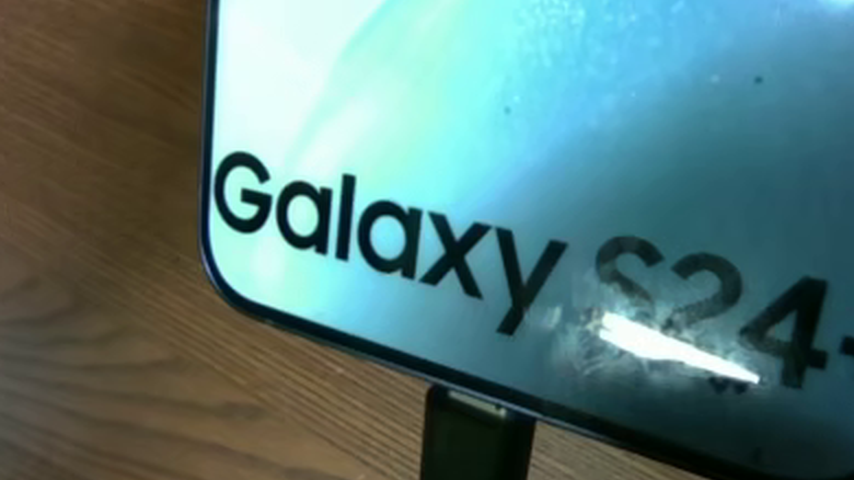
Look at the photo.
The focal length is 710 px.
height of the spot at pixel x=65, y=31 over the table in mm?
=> Its height is 0 millimeters.
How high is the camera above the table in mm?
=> It's 255 millimeters up.
